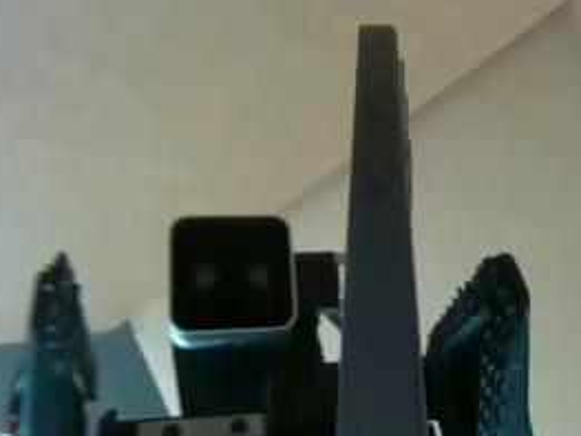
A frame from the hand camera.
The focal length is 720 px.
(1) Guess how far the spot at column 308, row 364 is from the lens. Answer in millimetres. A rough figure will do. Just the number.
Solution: 249
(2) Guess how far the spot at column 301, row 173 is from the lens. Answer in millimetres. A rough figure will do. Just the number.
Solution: 952
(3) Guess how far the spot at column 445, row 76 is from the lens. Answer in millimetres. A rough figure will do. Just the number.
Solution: 921
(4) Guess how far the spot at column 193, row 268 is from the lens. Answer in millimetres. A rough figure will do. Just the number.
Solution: 249
